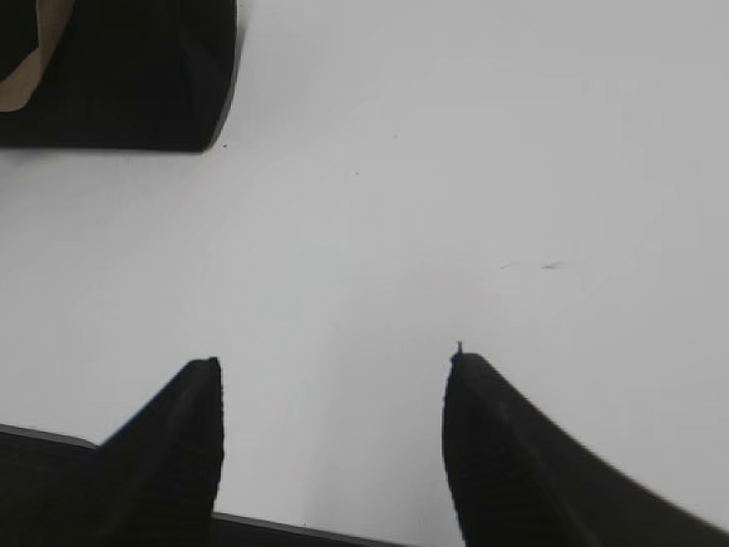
How far must the end effector move forward until its tips are level with the bag located at (x=95, y=74) in cm?
30.4
lateral delta fingertips to the bag located at (x=95, y=74)
Answer in cm.
left 14.2
Check the wrist cam and decide if the hand goes up or down to aim at the bag located at (x=95, y=74).
up
